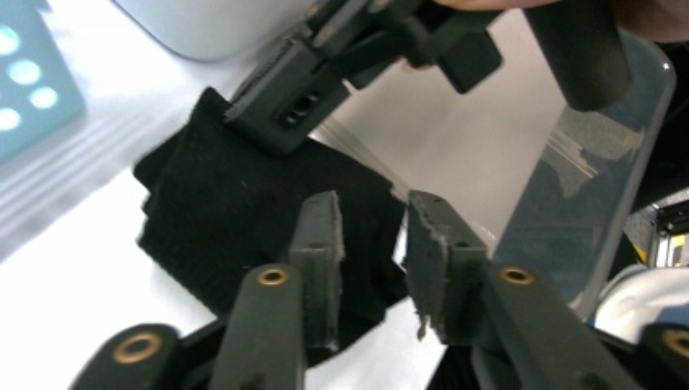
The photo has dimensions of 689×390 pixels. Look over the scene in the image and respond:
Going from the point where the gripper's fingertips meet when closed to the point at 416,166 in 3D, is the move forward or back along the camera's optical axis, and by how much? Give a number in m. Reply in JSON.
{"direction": "forward", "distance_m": 0.091}

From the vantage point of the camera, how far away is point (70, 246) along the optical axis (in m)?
0.141

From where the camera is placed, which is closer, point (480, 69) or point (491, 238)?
point (480, 69)

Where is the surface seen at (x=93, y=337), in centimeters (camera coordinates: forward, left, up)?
(13.2, 9.5, -5.4)

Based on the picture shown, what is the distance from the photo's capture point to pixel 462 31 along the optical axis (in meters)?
0.096

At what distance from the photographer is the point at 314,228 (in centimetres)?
8.0

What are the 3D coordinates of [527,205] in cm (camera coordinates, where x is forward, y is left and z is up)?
(21.9, -11.4, -0.7)

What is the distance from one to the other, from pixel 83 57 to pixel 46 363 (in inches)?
5.39

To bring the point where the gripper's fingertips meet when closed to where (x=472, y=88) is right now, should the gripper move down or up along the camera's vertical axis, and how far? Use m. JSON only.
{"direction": "up", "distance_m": 0.046}

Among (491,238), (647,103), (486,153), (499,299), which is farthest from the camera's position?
(647,103)

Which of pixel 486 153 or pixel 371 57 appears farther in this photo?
pixel 486 153

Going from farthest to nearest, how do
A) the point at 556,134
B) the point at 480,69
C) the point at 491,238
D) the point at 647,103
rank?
the point at 647,103, the point at 556,134, the point at 491,238, the point at 480,69

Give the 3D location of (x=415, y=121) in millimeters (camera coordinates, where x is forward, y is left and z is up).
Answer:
(218, -43, 45)

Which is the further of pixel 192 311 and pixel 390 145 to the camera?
pixel 390 145

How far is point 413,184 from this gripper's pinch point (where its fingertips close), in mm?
92

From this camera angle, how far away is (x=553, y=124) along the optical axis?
255 mm

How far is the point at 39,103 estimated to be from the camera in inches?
5.39

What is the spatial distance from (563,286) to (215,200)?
0.195 metres

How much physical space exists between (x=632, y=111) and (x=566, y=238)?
0.154 metres

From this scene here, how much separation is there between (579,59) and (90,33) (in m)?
0.223

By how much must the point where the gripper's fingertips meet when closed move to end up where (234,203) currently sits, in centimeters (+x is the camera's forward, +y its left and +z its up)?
(1.3, 4.9, 0.4)

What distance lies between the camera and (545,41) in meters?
0.132

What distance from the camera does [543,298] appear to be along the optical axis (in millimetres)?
62

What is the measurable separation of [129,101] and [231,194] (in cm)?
9.0

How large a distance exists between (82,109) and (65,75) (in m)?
0.024

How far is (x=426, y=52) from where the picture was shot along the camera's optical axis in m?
0.098

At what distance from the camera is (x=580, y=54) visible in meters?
0.129
